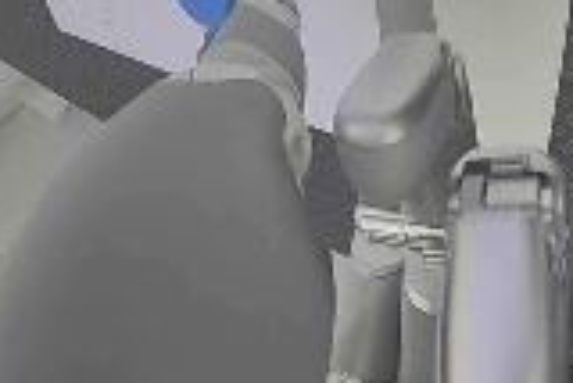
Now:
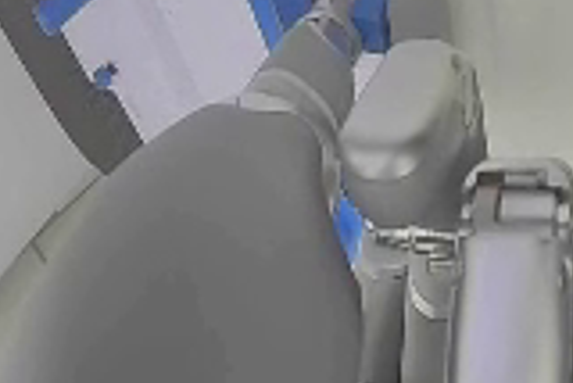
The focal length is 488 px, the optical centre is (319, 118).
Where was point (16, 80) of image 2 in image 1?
out of view
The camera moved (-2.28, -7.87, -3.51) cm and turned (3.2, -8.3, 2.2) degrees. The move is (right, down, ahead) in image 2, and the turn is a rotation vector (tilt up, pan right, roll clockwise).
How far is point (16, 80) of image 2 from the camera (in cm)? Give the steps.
Same point in image 1: out of view, so can't triangulate
Depth ~ 115.9 cm
